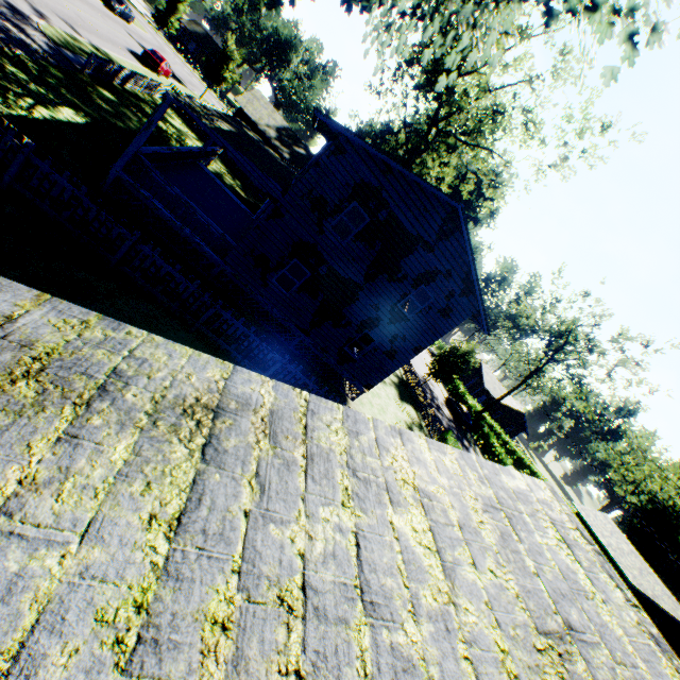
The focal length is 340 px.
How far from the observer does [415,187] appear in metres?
14.1

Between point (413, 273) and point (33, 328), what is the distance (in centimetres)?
1500

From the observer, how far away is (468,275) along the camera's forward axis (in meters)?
16.2

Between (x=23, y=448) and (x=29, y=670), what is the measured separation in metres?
0.95

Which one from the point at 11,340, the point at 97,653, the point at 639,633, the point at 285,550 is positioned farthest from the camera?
the point at 639,633

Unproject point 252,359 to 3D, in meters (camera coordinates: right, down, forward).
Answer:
(-3.60, 0.81, 13.98)

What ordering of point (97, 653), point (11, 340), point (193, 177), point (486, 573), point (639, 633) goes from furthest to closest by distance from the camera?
point (193, 177)
point (639, 633)
point (486, 573)
point (11, 340)
point (97, 653)

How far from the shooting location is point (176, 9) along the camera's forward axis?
181 feet

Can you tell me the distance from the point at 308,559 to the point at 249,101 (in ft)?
140

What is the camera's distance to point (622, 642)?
2674 mm

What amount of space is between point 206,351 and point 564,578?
1133 cm

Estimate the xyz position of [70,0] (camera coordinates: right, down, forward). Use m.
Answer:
(-21.39, -26.96, 27.00)

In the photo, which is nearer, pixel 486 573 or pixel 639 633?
pixel 486 573

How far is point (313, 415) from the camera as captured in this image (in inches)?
120

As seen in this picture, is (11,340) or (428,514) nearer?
(11,340)

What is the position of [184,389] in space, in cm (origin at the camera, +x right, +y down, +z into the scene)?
(-116, 37, 253)

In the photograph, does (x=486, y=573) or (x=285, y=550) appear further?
(x=486, y=573)

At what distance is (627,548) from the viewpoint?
39750 mm

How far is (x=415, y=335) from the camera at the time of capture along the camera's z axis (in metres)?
17.6

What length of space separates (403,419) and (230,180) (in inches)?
994

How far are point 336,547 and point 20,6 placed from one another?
101ft

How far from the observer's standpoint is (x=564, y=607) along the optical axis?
267 centimetres

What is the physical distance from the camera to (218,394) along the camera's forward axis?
2.66 meters
